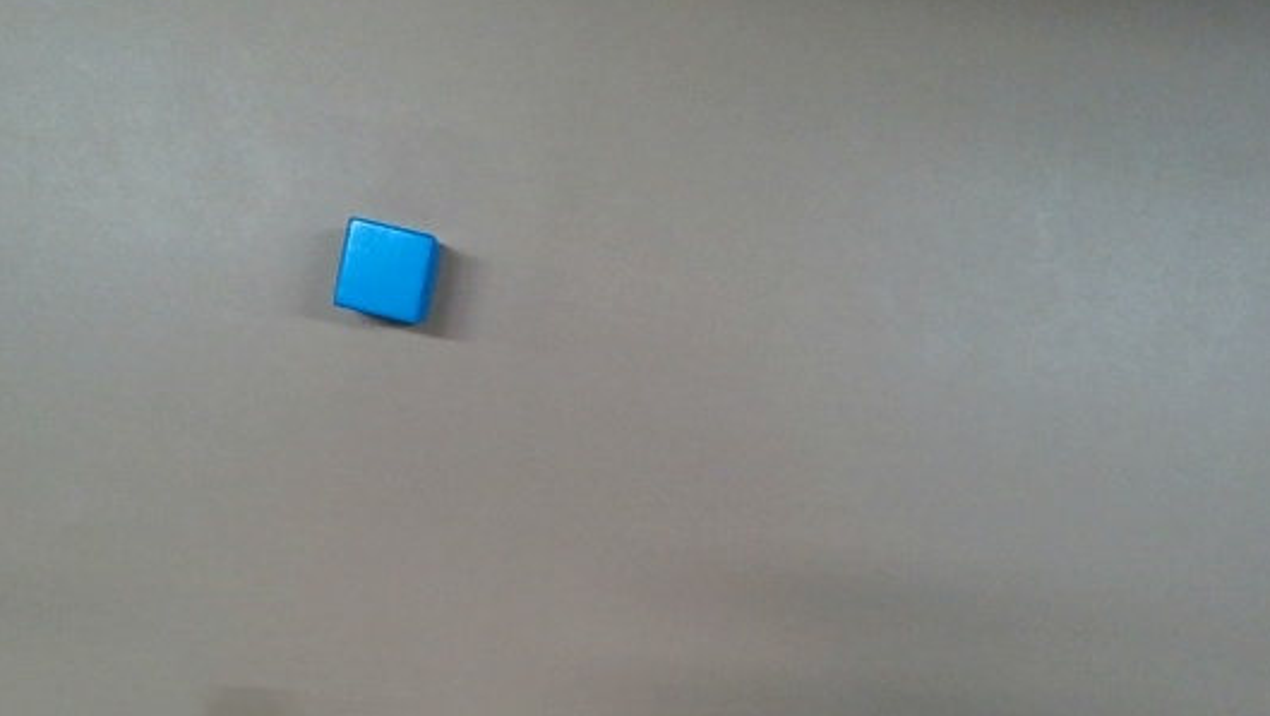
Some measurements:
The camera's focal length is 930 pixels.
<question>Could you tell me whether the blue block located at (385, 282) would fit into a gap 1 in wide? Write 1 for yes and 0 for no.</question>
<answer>0</answer>
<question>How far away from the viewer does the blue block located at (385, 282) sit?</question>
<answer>Approximately 519 mm.</answer>
